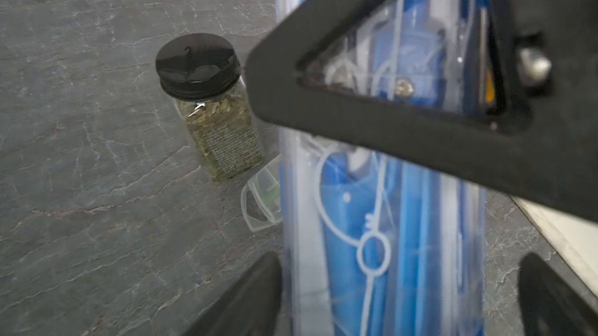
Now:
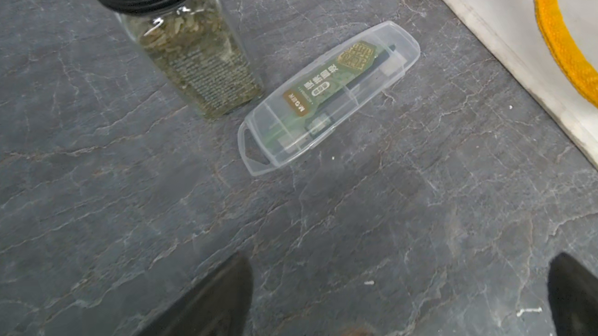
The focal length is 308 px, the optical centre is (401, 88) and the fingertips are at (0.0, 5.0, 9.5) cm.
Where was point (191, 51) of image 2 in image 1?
[220, 126]
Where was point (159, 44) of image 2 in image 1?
[199, 121]
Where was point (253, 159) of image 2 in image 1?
[253, 216]
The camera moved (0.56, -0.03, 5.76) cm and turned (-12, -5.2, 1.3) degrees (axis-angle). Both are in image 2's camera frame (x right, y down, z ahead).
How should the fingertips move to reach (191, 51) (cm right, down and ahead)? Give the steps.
Match in image 1: (220, 126)
Lens distortion: small
Corrected for the turn = (220, 126) rotated by (12, 5.2, -1.3) degrees = (257, 65)
Disparity in x = 257 - 191 = 66 px
Pixels from centre = 257 - 401 = -144 px
Depth = (focal length * move right - pixels from centre * move ahead) / disparity = (308 * 0.56 - (-144) * 5.76) / 66 = (172.48 - (-829.44)) / 66 = 1001.92 / 66 = 15.2 cm
Right of the camera = (x - centre x) * depth / focal length = (191 - 401) * 15.2 / 308 = -10.4 cm
Down from the camera = (y - centre y) * depth / focal length = (51 - 88) * 15.2 / 308 = -1.8 cm
Offset = (right, down, depth) - fingertips = (-10.4, -1.8, 15.2) - (0.0, 5.0, 9.5) = (-10.4, -6.8, 5.7) cm
If I closed now, would that point be between the fingertips? no
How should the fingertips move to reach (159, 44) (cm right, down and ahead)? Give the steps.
Match in image 1: (199, 121)
Lens distortion: small
Corrected for the turn = (199, 121) rotated by (12, 5.2, -1.3) degrees = (237, 60)
Disparity in x = 237 - 159 = 78 px
Pixels from centre = 237 - 401 = -164 px
Depth = (focal length * move right - pixels from centre * move ahead) / disparity = (308 * 0.56 - (-164) * 5.76) / 78 = (172.48 - (-944.64)) / 78 = 1117.12 / 78 = 14.3 cm
Right of the camera: about -11.3 cm
Down from the camera: about -1.9 cm
Offset = (right, down, depth) - fingertips = (-11.3, -1.9, 14.3) - (0.0, 5.0, 9.5) = (-11.3, -6.9, 4.8) cm
If I closed now, would that point be between the fingertips? no
